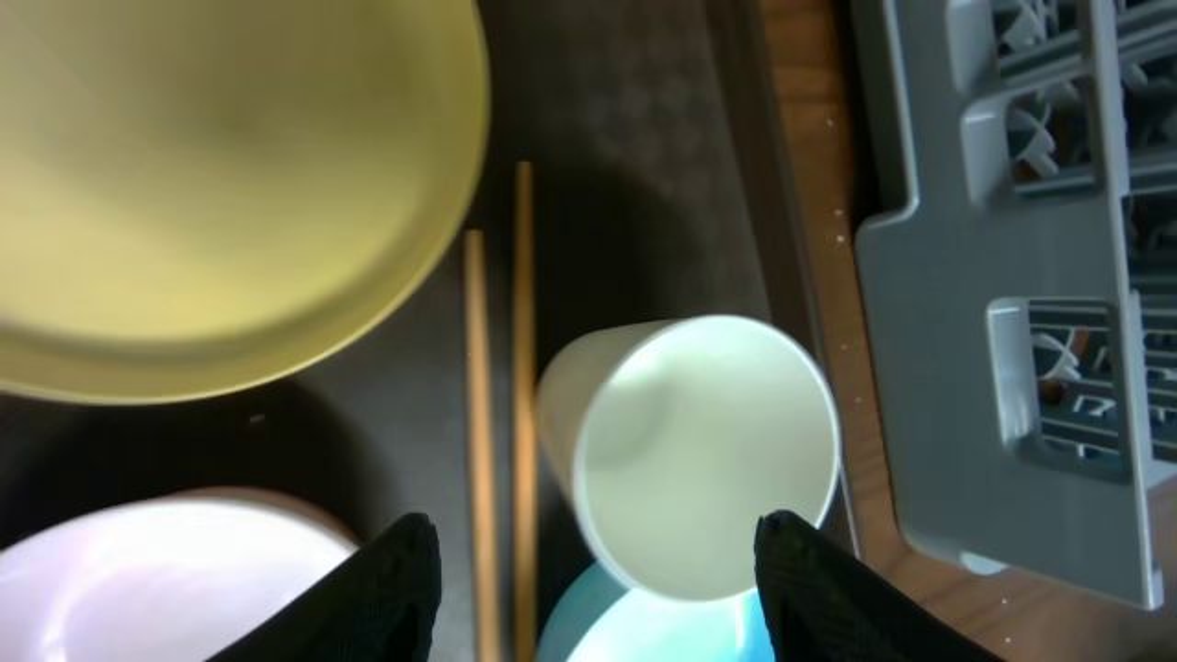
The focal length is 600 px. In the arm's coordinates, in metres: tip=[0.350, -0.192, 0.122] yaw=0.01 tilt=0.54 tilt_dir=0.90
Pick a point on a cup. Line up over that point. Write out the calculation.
Cup: at (688, 414)
Spot straight below the gripper: (466, 410)
Gap right in the image ≈ 0.073 m
Gap up in the image ≈ -0.001 m
Image right, in the arm's axes = (cos(yaw), sin(yaw)) = (cos(0.01), sin(0.01)) = (1.000, 0.010)
Image up, in the arm's axes = (-sin(yaw), cos(yaw)) = (-0.010, 1.000)
Move = gap right × image right + gap up × image up = 0.073 × (1.000, 0.010) + (-0.001) × (-0.010, 1.000) = (0.073, 0.000) m
Target = tip + move = (0.350, -0.192) + (0.073, 0.000) = (0.423, -0.192) m
Distance to move = √(0.073² + 0.000²) = 0.073 m
Lined up before moving (within 0.02 m)? 0.073 ≥ 0.02, so no
